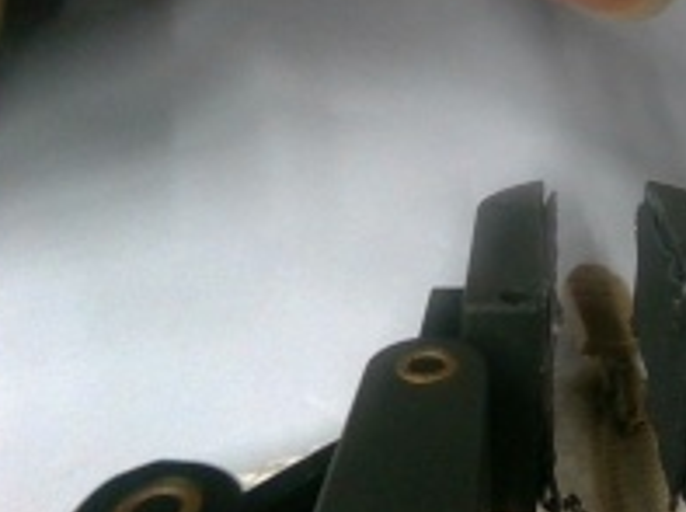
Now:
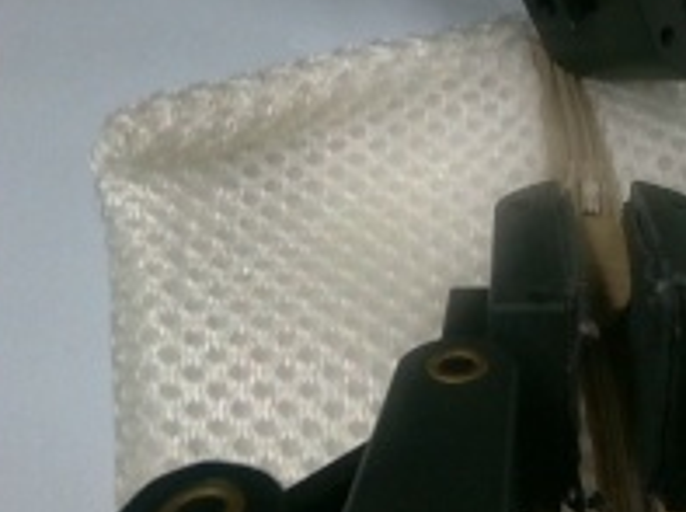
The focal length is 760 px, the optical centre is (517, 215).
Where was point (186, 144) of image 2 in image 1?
out of view
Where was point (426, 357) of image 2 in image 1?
on the gripper
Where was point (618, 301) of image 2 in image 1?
on the gripper
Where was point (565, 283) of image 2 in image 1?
on the gripper
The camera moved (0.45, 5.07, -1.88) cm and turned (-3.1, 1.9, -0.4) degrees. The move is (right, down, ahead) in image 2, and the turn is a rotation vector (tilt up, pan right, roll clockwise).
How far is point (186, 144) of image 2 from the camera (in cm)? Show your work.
In image 1: out of view, so can't triangulate
Depth ≈ 10.3 cm
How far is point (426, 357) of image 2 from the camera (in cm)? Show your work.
In image 1: it moves with the camera, so can't triangulate
Depth ≈ 7.1 cm
